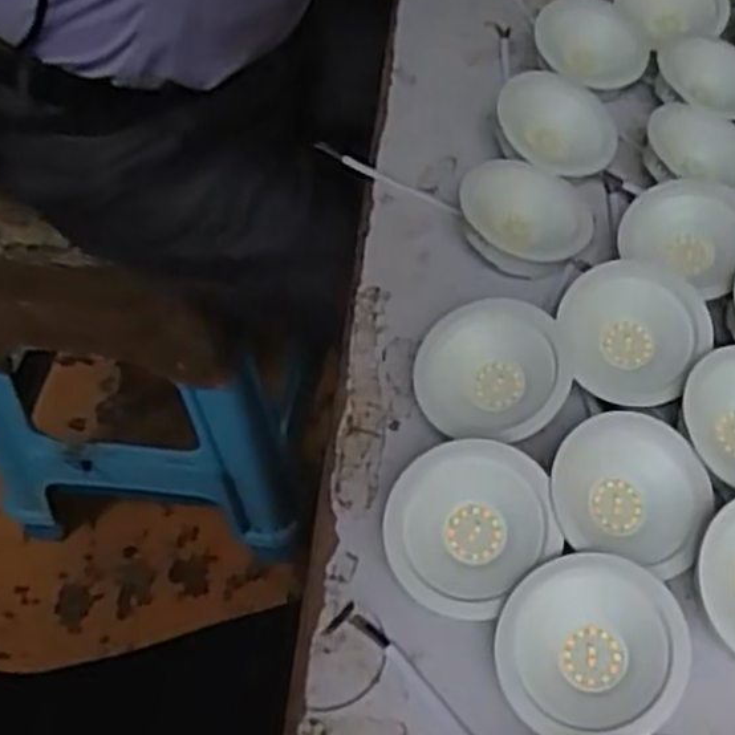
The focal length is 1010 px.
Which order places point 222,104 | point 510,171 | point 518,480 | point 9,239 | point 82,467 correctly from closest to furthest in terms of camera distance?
point 518,480 < point 510,171 < point 222,104 < point 9,239 < point 82,467

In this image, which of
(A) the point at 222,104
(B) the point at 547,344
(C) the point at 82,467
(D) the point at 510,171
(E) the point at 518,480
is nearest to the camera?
(E) the point at 518,480

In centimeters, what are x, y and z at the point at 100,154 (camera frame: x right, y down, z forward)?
(-20.3, -16.4, 81.1)

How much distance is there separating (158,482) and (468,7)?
721mm

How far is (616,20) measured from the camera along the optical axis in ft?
2.11

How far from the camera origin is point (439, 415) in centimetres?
46.4

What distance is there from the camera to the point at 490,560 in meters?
0.42

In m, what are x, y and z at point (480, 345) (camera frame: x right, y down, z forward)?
(0.054, -0.010, 0.481)

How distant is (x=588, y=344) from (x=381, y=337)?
0.11 metres

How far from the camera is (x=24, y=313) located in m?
1.06

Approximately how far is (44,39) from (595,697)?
0.59m

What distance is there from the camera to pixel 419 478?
427 mm

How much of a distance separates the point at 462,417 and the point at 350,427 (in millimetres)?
59

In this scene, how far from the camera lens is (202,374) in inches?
43.04

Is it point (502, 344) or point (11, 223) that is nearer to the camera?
point (502, 344)

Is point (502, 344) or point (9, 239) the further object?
point (9, 239)

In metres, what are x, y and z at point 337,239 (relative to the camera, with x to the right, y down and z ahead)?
(-0.024, -0.107, 0.856)

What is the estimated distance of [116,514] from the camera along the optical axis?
139.5cm

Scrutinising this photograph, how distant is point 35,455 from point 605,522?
967mm

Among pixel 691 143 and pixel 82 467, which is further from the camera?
pixel 82 467

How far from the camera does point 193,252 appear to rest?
85.0cm

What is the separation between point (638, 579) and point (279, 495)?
89.1 centimetres

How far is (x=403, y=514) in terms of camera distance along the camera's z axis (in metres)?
0.42
